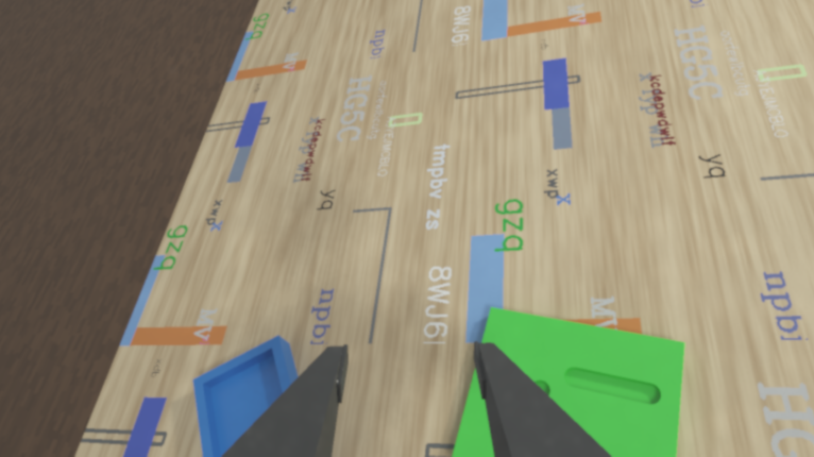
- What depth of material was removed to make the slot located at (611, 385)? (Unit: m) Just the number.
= 0.004
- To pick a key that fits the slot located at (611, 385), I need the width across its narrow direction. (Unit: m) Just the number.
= 0.010
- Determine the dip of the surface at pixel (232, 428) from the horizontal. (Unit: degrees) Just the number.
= 0
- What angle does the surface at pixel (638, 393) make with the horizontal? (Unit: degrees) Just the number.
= 0
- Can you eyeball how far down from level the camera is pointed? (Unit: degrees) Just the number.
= 53
